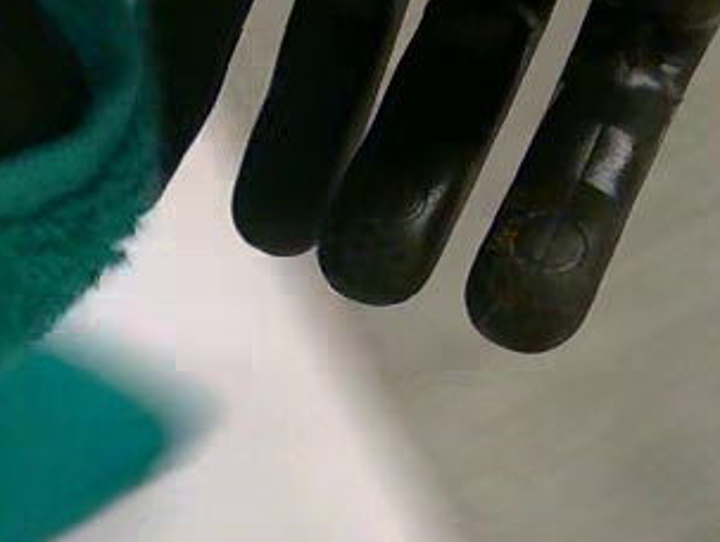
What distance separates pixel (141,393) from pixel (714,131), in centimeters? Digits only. 40.9
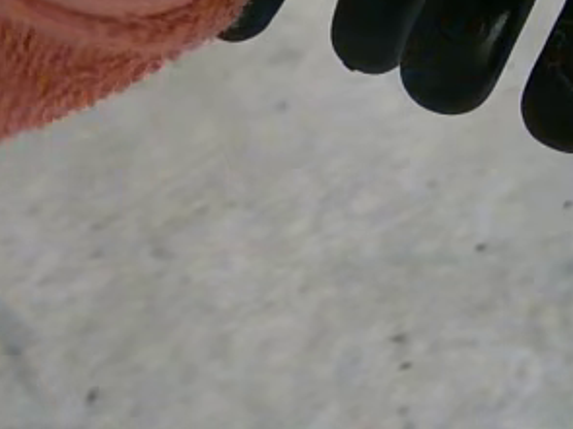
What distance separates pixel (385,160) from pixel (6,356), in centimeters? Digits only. 35.4
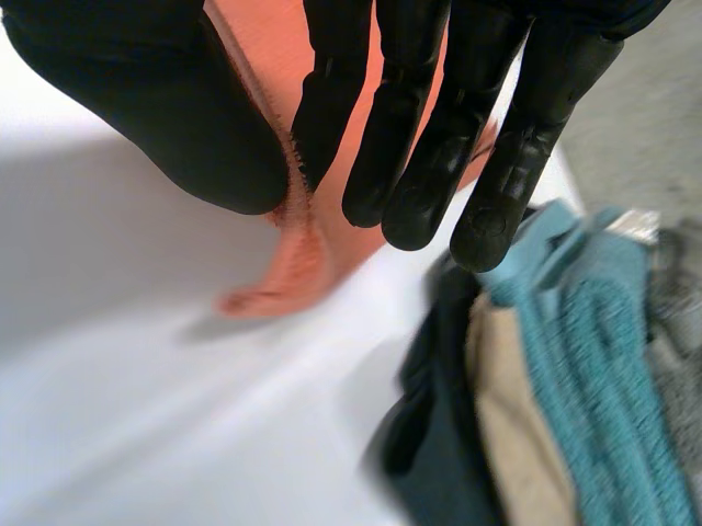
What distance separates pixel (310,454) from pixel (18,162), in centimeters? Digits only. 17.0
